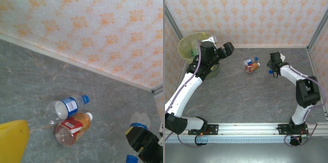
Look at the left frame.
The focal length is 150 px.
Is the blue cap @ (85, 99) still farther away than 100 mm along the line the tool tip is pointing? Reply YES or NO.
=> YES
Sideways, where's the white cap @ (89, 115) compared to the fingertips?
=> Probably 3.8 cm left.
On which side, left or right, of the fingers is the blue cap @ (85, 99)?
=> From what I can see, left.
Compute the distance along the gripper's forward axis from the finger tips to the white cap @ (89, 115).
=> The white cap @ (89, 115): 31.0 cm.
